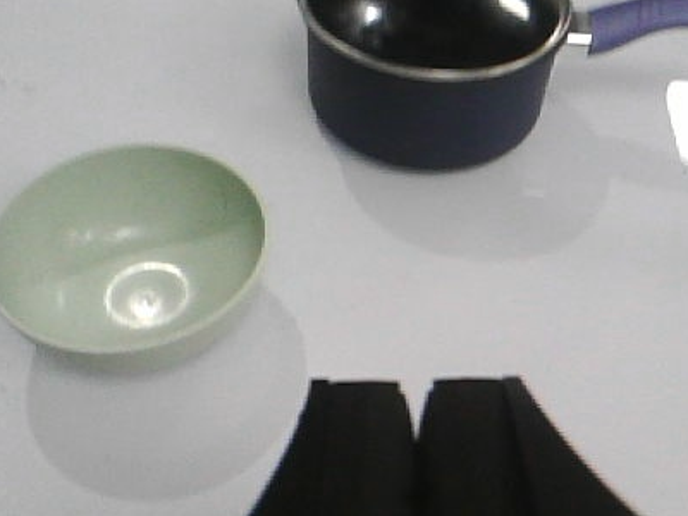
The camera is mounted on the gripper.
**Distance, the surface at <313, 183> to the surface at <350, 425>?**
433 millimetres.

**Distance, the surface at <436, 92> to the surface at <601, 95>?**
179 millimetres.

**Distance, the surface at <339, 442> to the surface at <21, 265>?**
387 millimetres.

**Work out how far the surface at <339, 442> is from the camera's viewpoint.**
99 millimetres.

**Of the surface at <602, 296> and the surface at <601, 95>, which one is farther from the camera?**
The surface at <601, 95>.

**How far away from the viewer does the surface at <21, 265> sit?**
450 millimetres.

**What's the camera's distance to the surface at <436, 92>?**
473 millimetres.

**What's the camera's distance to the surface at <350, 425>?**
103 millimetres.

